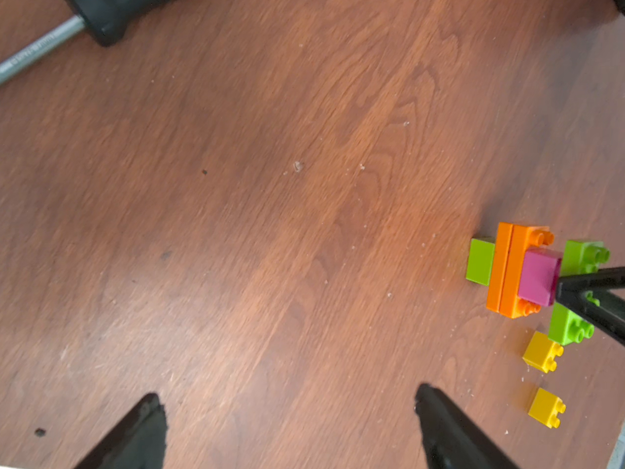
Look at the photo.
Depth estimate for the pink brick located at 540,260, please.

approx. 0.24 m

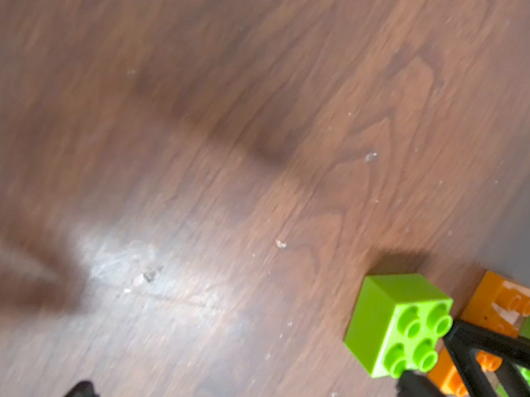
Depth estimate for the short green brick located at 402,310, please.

approx. 0.15 m

